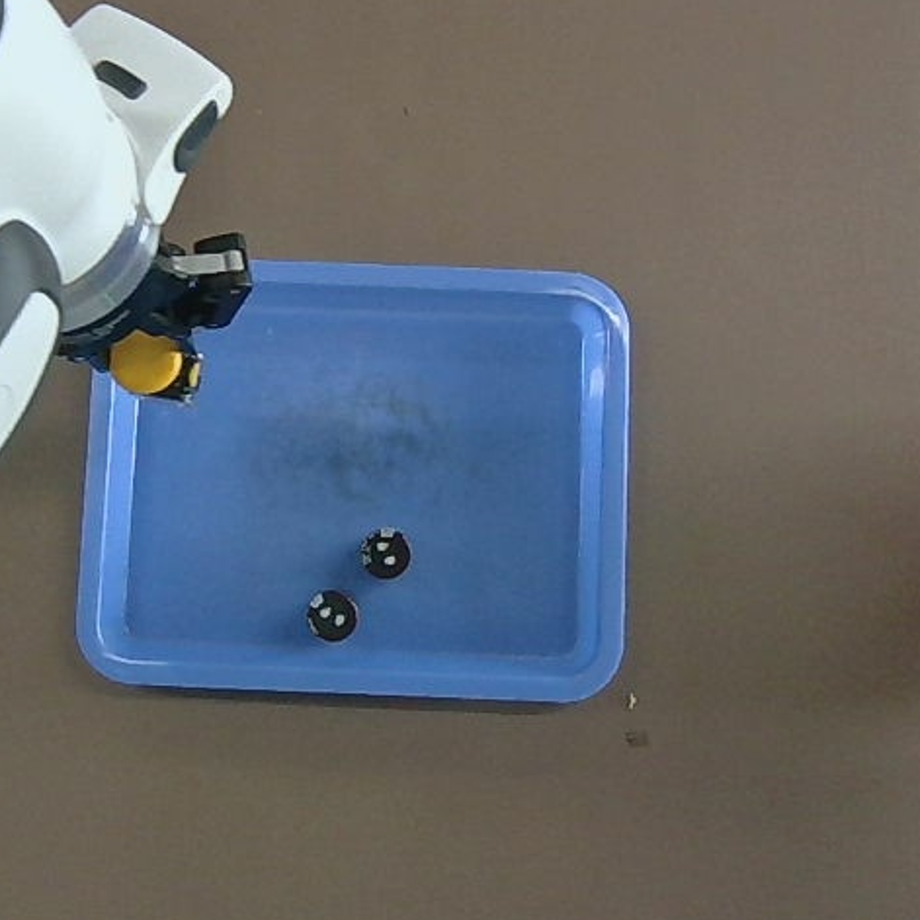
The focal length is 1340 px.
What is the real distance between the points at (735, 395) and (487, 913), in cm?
35.7
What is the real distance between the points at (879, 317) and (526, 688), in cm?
33.2
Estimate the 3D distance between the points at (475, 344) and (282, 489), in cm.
15.4
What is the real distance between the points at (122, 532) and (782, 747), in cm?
43.5
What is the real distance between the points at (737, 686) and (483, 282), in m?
0.300
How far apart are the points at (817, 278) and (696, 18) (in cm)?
19.0
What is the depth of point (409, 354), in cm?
85.7
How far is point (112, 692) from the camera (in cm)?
83.6
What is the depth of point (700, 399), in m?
0.853
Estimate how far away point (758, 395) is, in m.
0.857
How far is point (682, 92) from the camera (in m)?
0.883
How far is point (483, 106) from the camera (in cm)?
88.1
